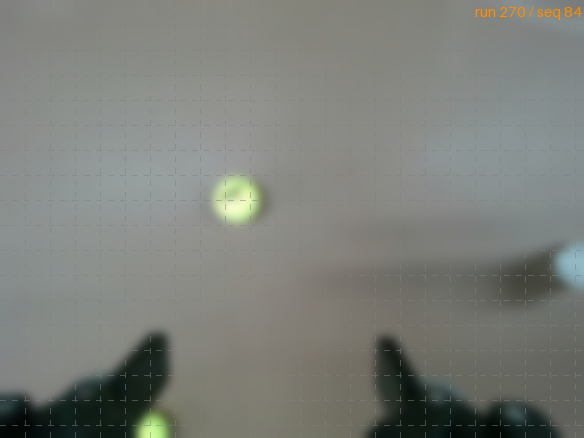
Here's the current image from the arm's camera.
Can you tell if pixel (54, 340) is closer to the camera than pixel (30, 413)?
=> no
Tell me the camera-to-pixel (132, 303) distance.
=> 0.598 m
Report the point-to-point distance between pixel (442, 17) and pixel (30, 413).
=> 0.681 m
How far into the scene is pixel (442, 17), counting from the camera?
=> 0.566 m
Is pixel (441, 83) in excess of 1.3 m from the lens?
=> no
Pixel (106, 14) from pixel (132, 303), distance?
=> 0.475 m
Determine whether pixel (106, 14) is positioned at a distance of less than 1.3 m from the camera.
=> yes
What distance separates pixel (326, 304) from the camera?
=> 0.598 m
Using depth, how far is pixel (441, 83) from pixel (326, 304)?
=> 0.410 m
